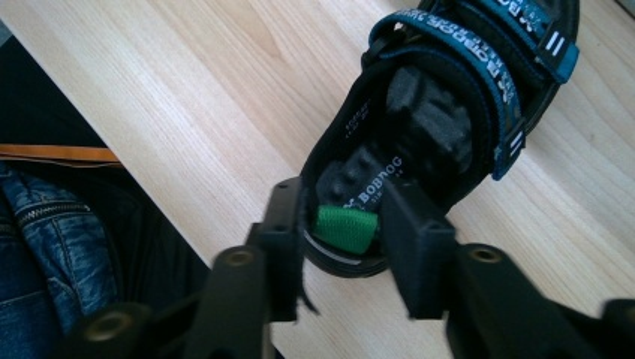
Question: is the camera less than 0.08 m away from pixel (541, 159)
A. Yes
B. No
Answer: B

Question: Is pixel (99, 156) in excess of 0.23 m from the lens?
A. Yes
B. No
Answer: A

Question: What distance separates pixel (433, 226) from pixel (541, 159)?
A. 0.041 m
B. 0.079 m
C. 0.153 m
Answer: C

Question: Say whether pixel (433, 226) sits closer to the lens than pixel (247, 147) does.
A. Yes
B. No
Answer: A

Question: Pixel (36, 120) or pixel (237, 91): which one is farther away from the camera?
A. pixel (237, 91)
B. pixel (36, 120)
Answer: B

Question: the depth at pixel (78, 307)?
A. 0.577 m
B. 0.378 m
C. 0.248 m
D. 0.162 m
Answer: C

